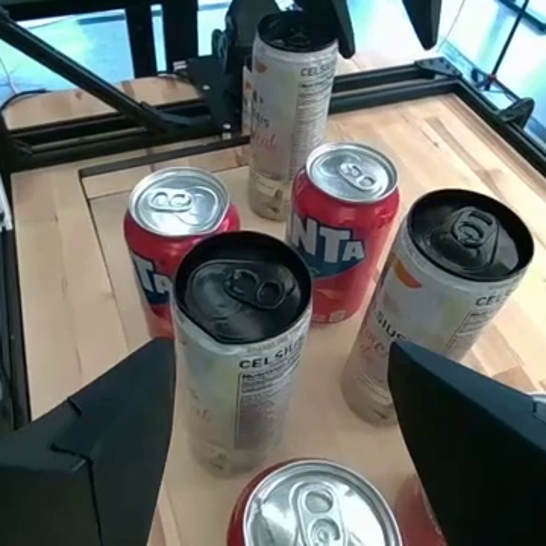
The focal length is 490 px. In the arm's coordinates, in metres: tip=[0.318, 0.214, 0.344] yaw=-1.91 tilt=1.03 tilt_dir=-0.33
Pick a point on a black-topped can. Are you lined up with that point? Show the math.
Black-topped can: pixel (460, 257)
Spot straight below the gripper: (280, 478)
Offset right in the image ≈ 0.078 m
Offset up in the image ≈ 0.083 m
Image right, in the arm's axes = (cos(yaw), sin(yaw)) = (cos(-1.91), sin(-1.91)) = (-0.333, -0.943)
Image up, in the arm's axes = (-sin(yaw), cos(yaw)) = (0.943, -0.333)
Move = offset right × image right + offset up × image up = 0.078 × (-0.333, -0.943) + 0.083 × (0.943, -0.333) = (0.052, -0.101) m
Goal = tip + move = (0.318, 0.214) + (0.052, -0.101) = (0.370, 0.113) m
Distance to move = √(0.052² + (-0.101)²) = 0.114 m
Lined up (within 0.02 m)? 0.114 ≥ 0.02, so no
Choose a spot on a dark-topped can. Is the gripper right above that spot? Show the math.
Dark-topped can: pixel (241, 285)
Spot straight below the gripper: (280, 478)
Offset right in the image ≈ -0.014 m
Offset up in the image ≈ 0.062 m
Image right, in the arm's axes = (cos(yaw), sin(yaw)) = (cos(-1.91), sin(-1.91)) = (-0.333, -0.943)
Image up, in the arm's axes = (-sin(yaw), cos(yaw)) = (0.943, -0.333)
Move = offset right × image right + offset up × image up = -0.014 × (-0.333, -0.943) + 0.062 × (0.943, -0.333) = (0.063, -0.007) m
Goal = tip + move = (0.318, 0.214) + (0.063, -0.007) = (0.381, 0.207) m
Distance to move = √(0.063² + (-0.007)²) = 0.063 m
Lined up (within 0.02 m)? 0.063 ≥ 0.02, so no
